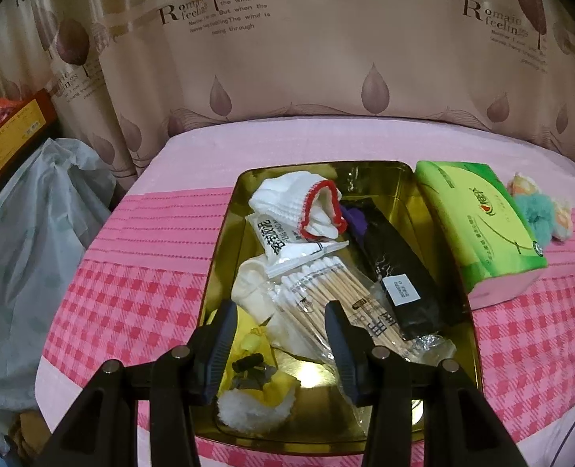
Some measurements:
Operator: Depth of the tin located at (467, 321) from the viewer? A rough figure will do.
Robot: I'd say 113 mm.
Operator: Point (282, 333) vs point (412, 125), which is nearer the lens?
Robot: Point (282, 333).
Operator: Which one's nearer, point (204, 283) or point (405, 312)?
Robot: That would be point (405, 312).
